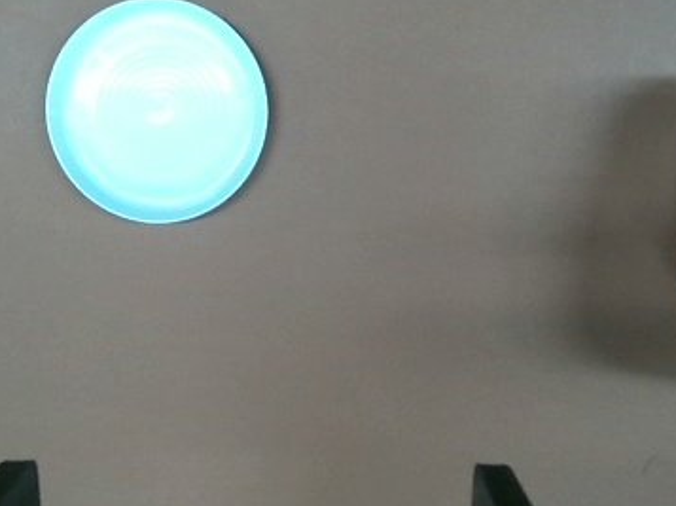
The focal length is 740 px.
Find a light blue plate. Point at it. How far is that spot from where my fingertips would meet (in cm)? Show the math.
Where the fingertips would meet: pixel (255, 505), depth ≈ 16.4 cm
Light blue plate: pixel (158, 110), depth ≈ 61.8 cm
Ahead = object depth - fingertip depth = 61.8 - 16.4 = 45.4 cm
Right of the fingertips ≈ -11.0 cm
Down from the fingertips ≈ -16.1 cm
Distance = sqrt(ahead^2 + right^2 + down^2) = sqrt(45.4^2 + (-11.0)^2 + (-16.1)^2) = 49.4 cm
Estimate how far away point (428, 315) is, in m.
0.64
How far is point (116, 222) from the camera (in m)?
0.64
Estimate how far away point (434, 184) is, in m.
0.63
